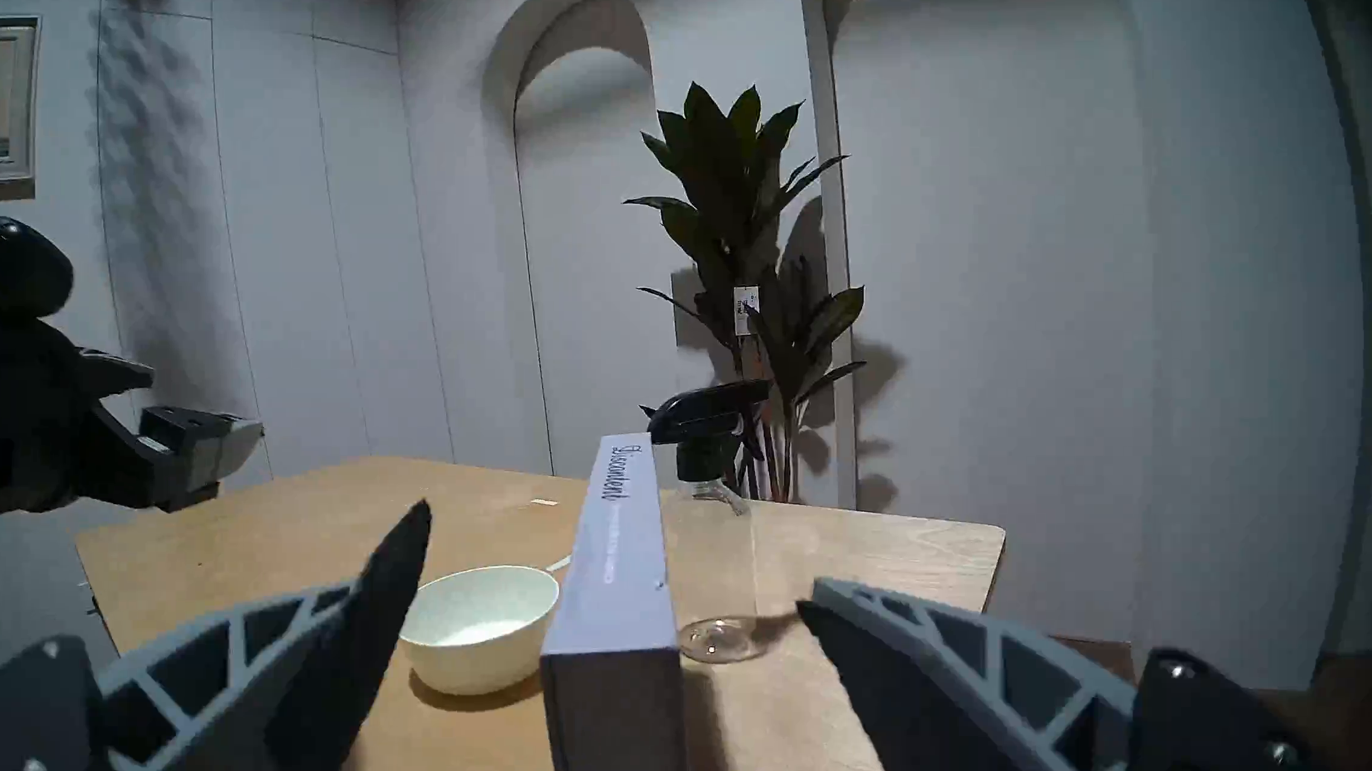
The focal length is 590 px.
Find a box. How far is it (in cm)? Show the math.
Position in the image: (623, 652)
Opposite edges: (548, 734), (684, 723)
Size in pixels = √((684 - 548)² + (734 - 723)²) = 136 px
True size ≈ 3.1 cm
Distance from the camera = focal length · true size / size in pixels = 590 · 3.1 / 136 = 13.4 cm
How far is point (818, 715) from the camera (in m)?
0.32
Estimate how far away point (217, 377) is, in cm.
186.8
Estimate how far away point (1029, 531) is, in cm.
152.1
